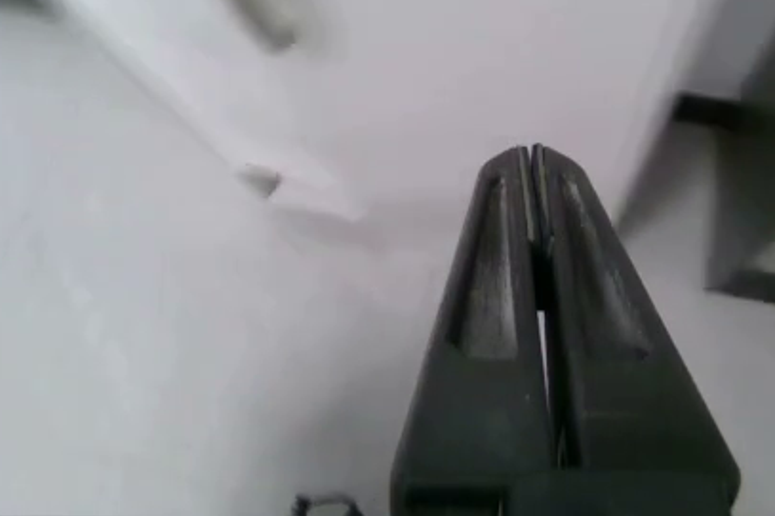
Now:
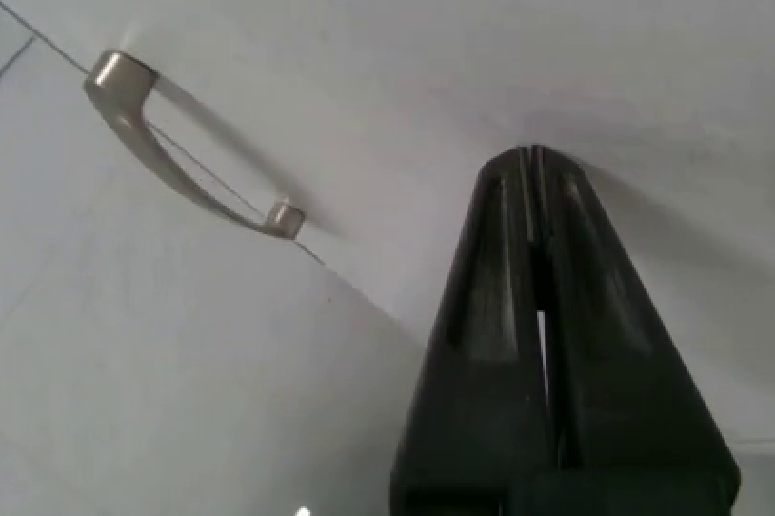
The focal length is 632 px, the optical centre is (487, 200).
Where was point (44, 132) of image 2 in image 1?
out of view
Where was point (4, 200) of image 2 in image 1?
out of view
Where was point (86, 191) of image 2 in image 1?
[25, 186]
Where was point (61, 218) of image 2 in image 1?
[5, 215]
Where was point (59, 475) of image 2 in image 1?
[63, 436]
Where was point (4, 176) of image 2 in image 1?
out of view
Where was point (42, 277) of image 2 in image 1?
out of view
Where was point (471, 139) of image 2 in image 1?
out of view
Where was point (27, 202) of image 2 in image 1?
out of view
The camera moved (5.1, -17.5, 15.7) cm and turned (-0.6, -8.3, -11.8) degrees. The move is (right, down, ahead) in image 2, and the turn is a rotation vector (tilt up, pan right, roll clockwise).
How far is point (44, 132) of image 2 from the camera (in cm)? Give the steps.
Same point in image 1: out of view, so can't triangulate
Depth by eye ~ 114.2 cm
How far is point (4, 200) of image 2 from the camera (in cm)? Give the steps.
Same point in image 1: out of view, so can't triangulate
Depth by eye ~ 110.5 cm
